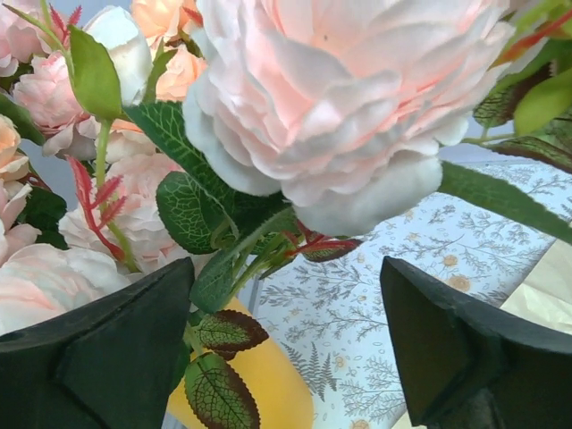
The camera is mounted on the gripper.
* **farther object (the spot at pixel x=390, y=177 | the spot at pixel x=47, y=359):** spot at pixel x=390, y=177
* **camera-nearest of the spot at pixel x=561, y=57 and the spot at pixel x=161, y=309:** spot at pixel x=561, y=57
* **Distance (the spot at pixel x=561, y=57, the spot at pixel x=291, y=73) (centimetres):** 7.0
